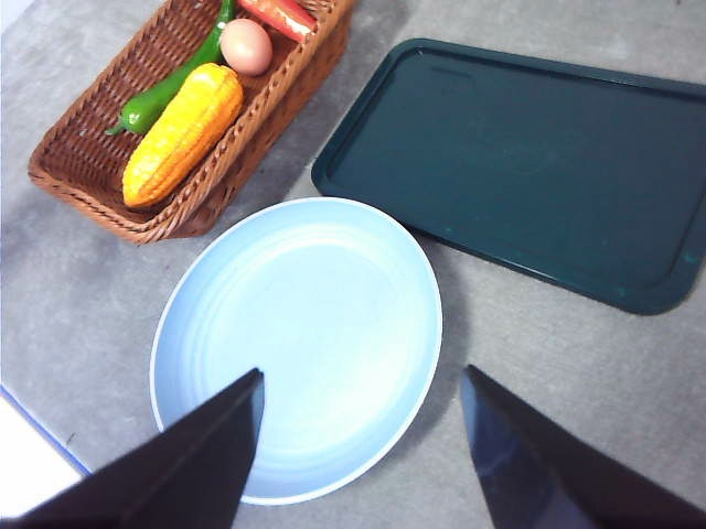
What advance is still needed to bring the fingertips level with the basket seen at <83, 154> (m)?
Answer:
Counting only the direction the gripper points, the basket seen at <83, 154> is ahead of the jaw tips by 0.348 meters.
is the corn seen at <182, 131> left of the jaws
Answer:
Yes.
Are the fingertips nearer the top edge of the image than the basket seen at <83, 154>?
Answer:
No.
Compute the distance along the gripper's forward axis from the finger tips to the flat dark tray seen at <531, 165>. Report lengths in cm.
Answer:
Looking down the gripper's axis, the fingertips are behind the flat dark tray seen at <531, 165> by 23.6 centimeters.
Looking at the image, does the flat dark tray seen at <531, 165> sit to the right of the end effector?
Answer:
Yes.
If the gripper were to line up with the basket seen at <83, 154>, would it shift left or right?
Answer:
In the photo, the basket seen at <83, 154> is found to the left of the gripper.
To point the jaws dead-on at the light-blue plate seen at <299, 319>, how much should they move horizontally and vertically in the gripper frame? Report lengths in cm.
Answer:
To line the gripper up with the light-blue plate seen at <299, 319> in its own frame, it should move 4.4 centimeters to the left and 8.9 centimeters down.
